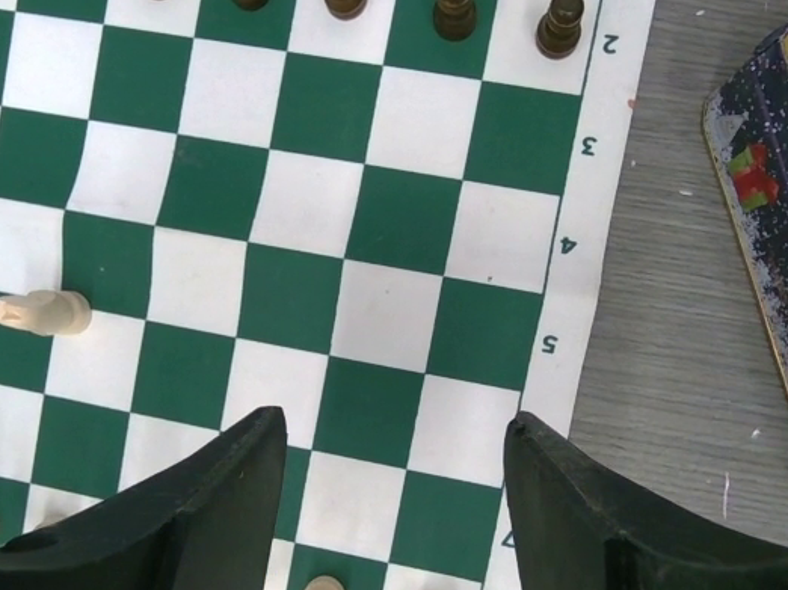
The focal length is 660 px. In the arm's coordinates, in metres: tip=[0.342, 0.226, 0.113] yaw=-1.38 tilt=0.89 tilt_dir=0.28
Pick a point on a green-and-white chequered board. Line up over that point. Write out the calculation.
Green-and-white chequered board: pixel (310, 187)
Spot straight below the gripper: (419, 397)
Gap right in the picture ≈ -0.041 m
Gap up in the picture ≈ 0.078 m
Picture right, in the arm's axes = (cos(yaw), sin(yaw)) = (cos(-1.38), sin(-1.38)) = (0.190, -0.982)
Picture up, in the arm's axes = (-sin(yaw), cos(yaw)) = (0.982, 0.190)
Move = gap right × picture right + gap up × picture up = -0.041 × (0.190, -0.982) + 0.078 × (0.982, 0.190) = (0.069, 0.055) m
Goal = tip + move = (0.342, 0.226) + (0.069, 0.055) = (0.411, 0.281) m
Distance to move = √(0.069² + 0.055²) = 0.088 m
Lined up already (within 0.02 m)? 0.088 ≥ 0.02, so no
